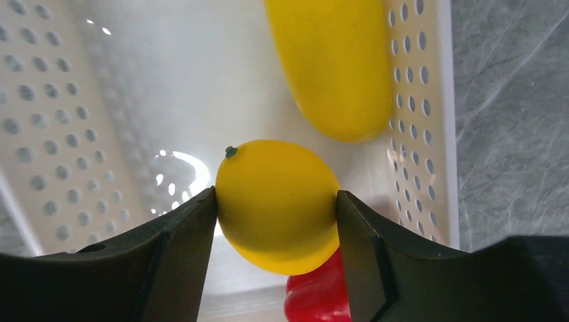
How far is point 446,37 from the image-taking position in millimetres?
116

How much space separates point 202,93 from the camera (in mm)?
201

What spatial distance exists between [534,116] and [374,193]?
12.7 cm

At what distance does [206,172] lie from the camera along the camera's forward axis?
0.218m

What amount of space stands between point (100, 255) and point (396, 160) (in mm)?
171

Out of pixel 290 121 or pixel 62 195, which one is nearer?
pixel 62 195

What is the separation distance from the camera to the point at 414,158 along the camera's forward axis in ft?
0.539

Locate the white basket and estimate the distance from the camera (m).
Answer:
[416, 100], 0.147 m

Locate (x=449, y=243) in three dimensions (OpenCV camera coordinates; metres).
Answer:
(0.079, 0.042, 0.144)

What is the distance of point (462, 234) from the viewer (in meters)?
0.237

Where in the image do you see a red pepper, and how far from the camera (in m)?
[315, 298], 0.191 m

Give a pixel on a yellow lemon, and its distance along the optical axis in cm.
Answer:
(276, 201), 13.3 cm

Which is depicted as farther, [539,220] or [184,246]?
[539,220]

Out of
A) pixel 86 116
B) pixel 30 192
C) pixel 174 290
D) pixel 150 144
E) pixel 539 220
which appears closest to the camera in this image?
pixel 174 290

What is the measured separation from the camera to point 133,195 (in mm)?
218

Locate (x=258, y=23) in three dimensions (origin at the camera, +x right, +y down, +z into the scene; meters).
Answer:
(-0.020, -0.089, 0.189)

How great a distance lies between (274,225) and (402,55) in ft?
0.357

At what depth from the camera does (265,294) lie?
0.818ft

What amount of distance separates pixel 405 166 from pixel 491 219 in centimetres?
11.6

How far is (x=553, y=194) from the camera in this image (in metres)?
0.226
